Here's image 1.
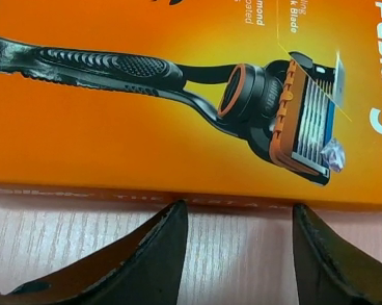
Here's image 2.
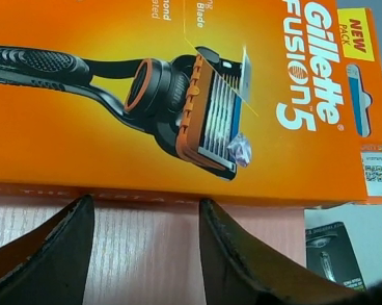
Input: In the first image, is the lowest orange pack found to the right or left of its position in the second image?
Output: right
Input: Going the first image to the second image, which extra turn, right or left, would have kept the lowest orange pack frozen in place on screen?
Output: left
